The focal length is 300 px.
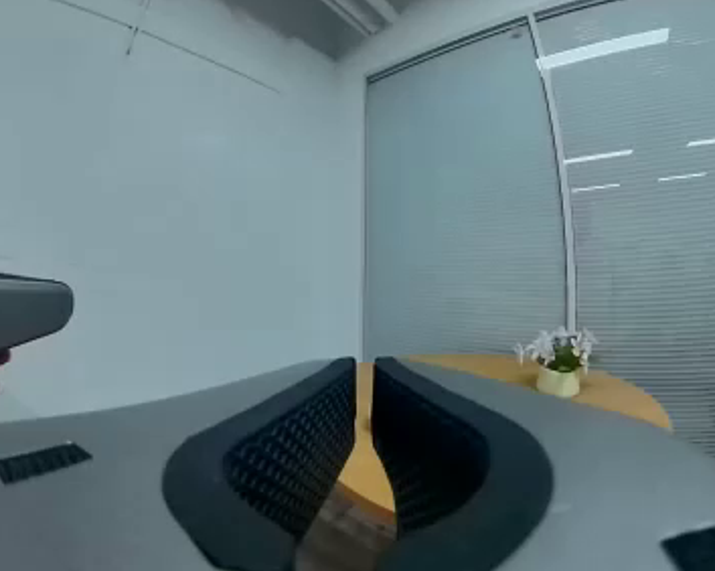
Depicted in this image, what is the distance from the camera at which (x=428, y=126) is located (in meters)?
1.398

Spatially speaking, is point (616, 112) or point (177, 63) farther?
point (177, 63)

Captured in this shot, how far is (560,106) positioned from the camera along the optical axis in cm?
98.1

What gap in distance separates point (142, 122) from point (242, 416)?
1.423 metres

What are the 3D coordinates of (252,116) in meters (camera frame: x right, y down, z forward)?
(-0.559, -0.837, 1.361)

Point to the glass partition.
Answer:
(681,227)

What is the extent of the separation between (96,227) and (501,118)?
1.742 m

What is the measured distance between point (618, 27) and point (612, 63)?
0.200m

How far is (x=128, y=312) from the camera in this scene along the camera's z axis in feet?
3.471

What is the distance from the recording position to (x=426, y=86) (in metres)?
1.378

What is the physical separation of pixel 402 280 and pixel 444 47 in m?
1.289

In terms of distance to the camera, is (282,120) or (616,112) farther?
(282,120)

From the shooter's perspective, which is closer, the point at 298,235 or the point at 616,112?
the point at 616,112

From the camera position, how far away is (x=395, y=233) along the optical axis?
1564 millimetres

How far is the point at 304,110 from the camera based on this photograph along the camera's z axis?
1.607 metres

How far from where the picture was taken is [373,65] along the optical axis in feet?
5.158

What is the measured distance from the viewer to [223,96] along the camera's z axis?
4.045 ft

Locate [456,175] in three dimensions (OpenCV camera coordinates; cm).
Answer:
(47.1, -50.6, 132.5)
